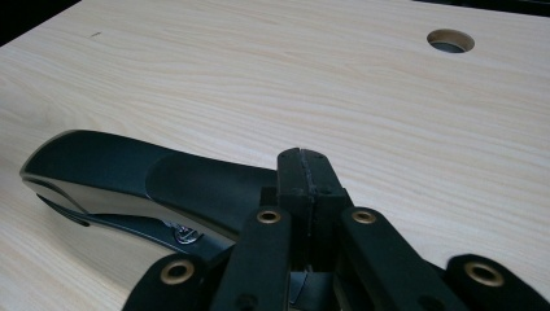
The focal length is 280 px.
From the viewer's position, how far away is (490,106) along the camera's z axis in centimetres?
25.8

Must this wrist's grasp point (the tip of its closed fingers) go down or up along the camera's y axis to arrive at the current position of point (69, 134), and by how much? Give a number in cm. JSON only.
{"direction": "up", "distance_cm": 2.0}

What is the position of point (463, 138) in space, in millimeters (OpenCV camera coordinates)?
(161, -15, 239)

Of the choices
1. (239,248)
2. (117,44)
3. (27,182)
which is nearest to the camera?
(239,248)

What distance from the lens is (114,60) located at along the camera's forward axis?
13.78 inches

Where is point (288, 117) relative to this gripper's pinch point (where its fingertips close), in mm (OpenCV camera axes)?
(5, -43, 157)

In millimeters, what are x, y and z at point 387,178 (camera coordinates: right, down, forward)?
(89, 18, 222)

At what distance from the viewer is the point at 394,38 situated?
333mm

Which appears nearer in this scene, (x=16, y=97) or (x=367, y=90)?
(x=367, y=90)

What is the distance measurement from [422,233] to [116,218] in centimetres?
21.6

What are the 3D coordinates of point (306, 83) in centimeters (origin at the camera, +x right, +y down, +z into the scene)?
(3.4, -7.5, 29.6)

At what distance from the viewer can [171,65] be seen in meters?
0.334

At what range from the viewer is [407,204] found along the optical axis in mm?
208

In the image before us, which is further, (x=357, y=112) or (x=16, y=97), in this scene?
(x=16, y=97)

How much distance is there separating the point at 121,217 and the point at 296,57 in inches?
9.49

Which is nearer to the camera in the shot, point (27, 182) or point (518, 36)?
point (27, 182)

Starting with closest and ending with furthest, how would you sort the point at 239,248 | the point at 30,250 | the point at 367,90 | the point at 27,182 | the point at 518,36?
the point at 239,248 < the point at 27,182 < the point at 30,250 < the point at 367,90 < the point at 518,36

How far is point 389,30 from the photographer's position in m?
0.343

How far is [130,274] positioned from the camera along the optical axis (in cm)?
19.3

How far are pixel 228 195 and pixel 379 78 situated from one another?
9.26 inches

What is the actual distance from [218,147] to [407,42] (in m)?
0.251

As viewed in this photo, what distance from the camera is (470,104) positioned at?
262mm

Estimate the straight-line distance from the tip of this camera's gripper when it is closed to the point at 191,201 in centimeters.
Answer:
5.6

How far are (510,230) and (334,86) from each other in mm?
187

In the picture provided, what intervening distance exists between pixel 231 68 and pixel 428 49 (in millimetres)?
223

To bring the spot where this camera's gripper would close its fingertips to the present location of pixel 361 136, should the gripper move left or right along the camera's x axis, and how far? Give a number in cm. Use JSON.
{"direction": "right", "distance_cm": 6.8}

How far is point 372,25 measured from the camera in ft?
1.156
